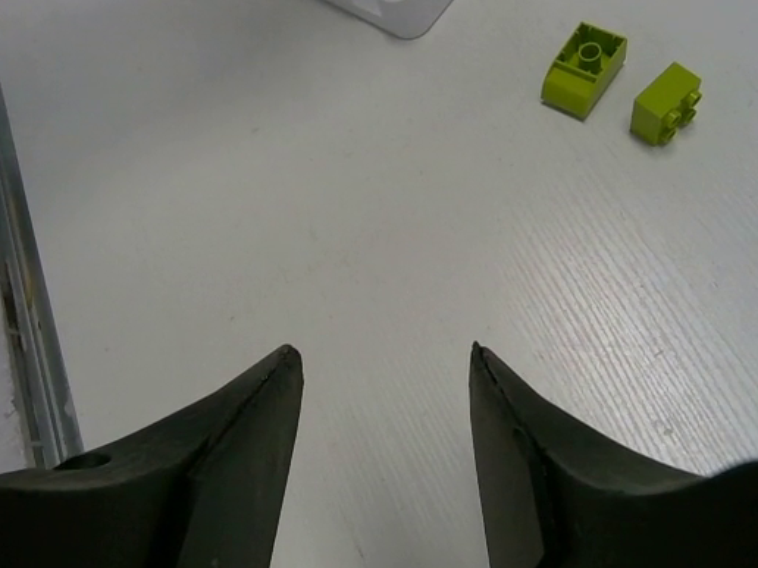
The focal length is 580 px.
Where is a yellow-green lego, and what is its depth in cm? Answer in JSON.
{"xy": [592, 56], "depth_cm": 35.4}
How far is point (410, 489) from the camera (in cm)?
32.3
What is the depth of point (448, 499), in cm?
31.6
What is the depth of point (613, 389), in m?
0.309
